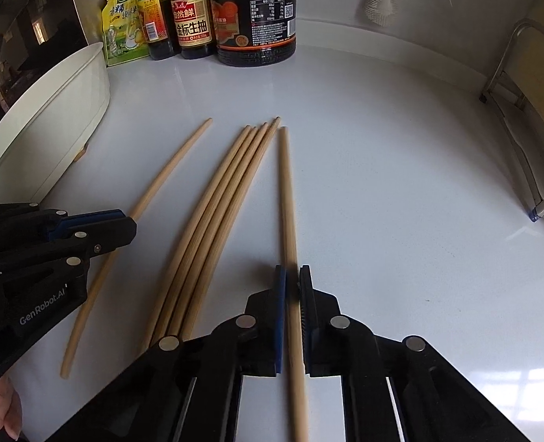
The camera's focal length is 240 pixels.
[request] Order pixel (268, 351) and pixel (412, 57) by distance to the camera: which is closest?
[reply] pixel (268, 351)
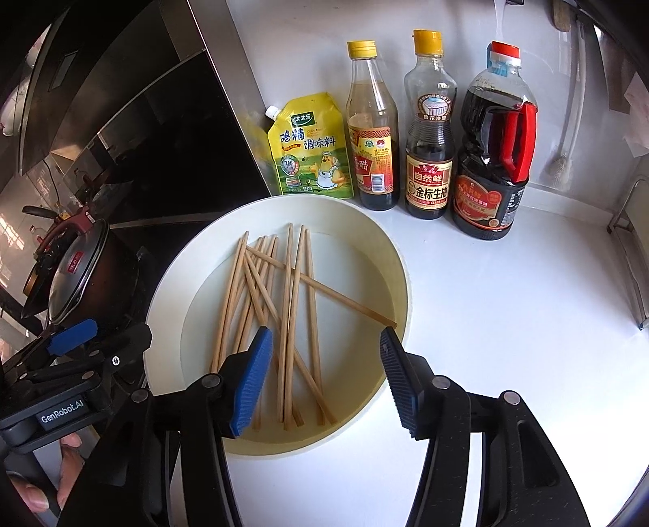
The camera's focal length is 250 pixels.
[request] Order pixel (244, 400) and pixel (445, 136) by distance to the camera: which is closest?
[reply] pixel (244, 400)
